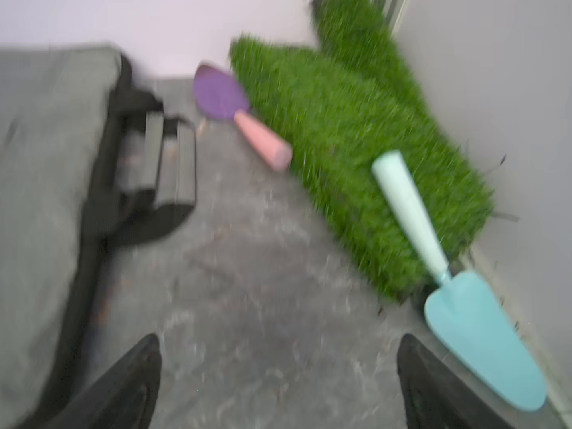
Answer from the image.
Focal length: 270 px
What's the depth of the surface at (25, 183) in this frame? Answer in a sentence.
The range from the camera to the surface at (25, 183) is 22.7 cm.

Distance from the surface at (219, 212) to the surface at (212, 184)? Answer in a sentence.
The distance of the surface at (212, 184) from the surface at (219, 212) is about 3.1 cm.

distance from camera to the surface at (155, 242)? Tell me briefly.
The surface at (155, 242) sits 21.7 cm from the camera.

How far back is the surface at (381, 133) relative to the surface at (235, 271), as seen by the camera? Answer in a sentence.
Behind the surface at (235, 271), at a greater camera distance, sits the surface at (381, 133), by 4.2 cm.

